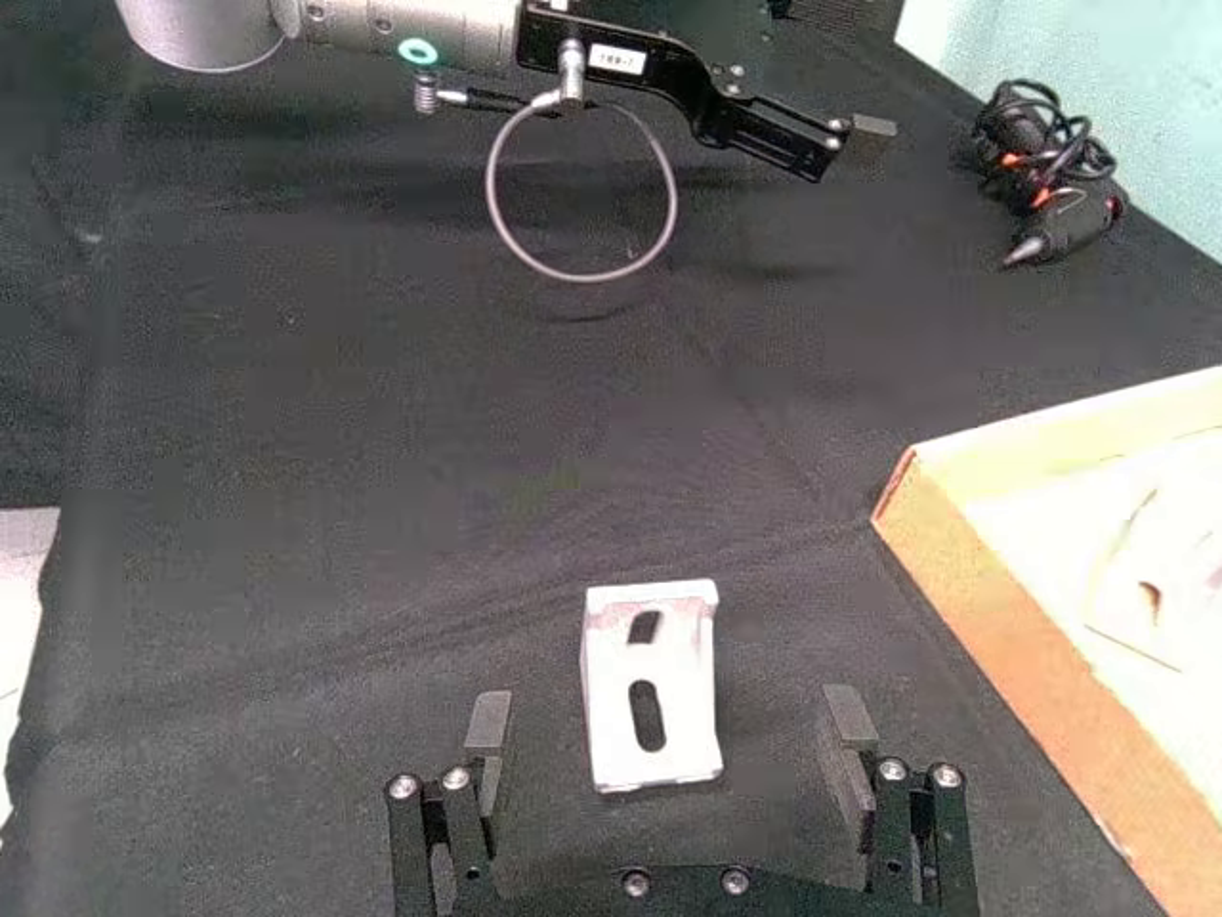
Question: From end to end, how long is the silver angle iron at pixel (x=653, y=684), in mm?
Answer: approx. 55mm

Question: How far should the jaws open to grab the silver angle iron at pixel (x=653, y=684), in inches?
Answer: approx. 1.5in

